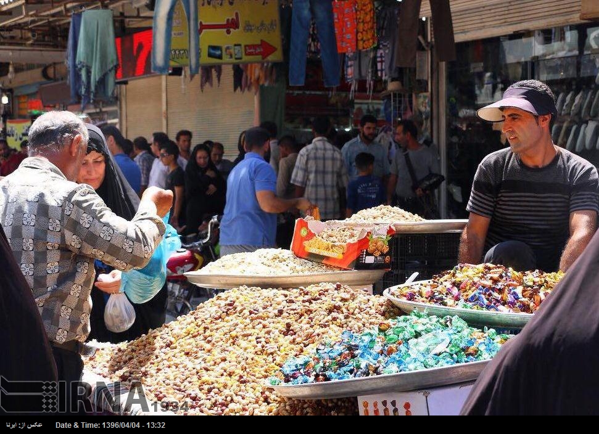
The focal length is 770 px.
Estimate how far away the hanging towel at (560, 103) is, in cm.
839.8
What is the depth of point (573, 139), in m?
8.188
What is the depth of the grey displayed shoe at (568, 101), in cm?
831.2
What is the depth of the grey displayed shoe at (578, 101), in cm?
821.1
